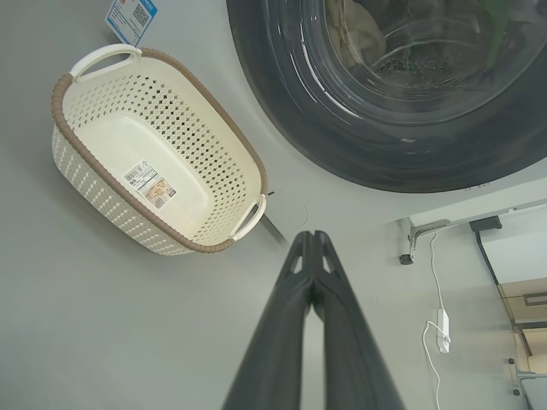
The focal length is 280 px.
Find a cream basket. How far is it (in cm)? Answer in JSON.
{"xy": [89, 114], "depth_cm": 41.6}
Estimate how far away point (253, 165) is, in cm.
51.8
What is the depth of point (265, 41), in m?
0.383
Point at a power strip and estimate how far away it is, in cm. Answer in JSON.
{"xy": [443, 330], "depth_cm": 145.4}
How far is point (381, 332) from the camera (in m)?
0.963
